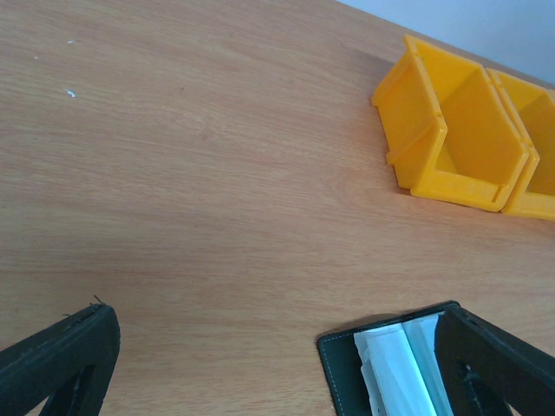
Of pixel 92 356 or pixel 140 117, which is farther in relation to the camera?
pixel 140 117

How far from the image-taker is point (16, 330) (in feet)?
0.60

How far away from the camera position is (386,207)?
0.34m

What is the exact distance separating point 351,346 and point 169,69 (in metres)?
0.29

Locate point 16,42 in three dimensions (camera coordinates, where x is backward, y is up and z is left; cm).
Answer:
(-27.4, 13.2, 21.0)

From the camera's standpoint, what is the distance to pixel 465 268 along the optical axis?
1.116ft

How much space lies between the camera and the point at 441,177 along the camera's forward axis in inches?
12.88

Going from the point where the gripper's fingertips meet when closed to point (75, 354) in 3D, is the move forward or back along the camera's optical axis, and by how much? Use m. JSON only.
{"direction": "back", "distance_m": 0.019}

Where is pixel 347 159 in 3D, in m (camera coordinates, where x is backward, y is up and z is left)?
(-0.353, 0.047, -0.075)

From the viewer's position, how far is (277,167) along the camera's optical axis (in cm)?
31.3

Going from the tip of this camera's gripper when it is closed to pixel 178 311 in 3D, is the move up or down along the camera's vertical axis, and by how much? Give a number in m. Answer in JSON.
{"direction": "down", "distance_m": 0.035}

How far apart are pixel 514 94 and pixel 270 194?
37.7cm

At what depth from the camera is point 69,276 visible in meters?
0.21

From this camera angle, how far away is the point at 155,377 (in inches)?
7.79

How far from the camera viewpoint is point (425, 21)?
0.57m

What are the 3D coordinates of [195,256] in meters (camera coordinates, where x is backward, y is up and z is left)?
(-0.243, -0.036, 0.057)

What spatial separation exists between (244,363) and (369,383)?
0.09 metres

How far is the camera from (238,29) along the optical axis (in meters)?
0.40

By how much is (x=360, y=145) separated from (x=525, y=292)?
0.766 ft

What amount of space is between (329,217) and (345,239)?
25 millimetres

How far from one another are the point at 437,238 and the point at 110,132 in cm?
32.0

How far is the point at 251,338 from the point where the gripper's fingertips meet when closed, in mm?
146

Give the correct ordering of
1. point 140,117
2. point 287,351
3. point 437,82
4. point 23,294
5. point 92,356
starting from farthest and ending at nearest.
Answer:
point 437,82 → point 140,117 → point 287,351 → point 23,294 → point 92,356

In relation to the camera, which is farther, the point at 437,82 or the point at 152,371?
the point at 437,82

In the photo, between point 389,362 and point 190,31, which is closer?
point 389,362

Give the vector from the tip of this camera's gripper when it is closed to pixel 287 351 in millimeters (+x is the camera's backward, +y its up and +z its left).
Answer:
(-138, -67, -8)

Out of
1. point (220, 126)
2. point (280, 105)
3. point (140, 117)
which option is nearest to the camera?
point (140, 117)
